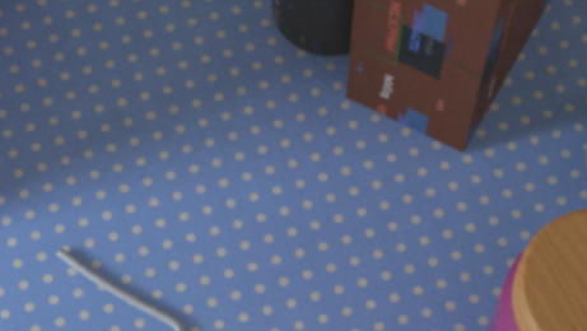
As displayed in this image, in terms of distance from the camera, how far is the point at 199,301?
2.090 ft

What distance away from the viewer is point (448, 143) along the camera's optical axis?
0.670 m

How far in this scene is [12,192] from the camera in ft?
2.164

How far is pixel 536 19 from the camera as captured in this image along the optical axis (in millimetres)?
695

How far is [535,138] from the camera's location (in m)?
0.676

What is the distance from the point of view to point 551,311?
50.2 cm

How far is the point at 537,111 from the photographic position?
0.683 meters

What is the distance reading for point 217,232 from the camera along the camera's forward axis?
2.139 feet

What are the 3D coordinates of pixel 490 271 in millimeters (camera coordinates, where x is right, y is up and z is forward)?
(83, -45, 645)

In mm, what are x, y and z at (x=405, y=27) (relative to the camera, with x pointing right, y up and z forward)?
(45, 55, 614)

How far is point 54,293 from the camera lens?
25.10 inches

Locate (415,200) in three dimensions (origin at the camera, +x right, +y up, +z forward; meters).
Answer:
(0.053, -0.015, 0.661)
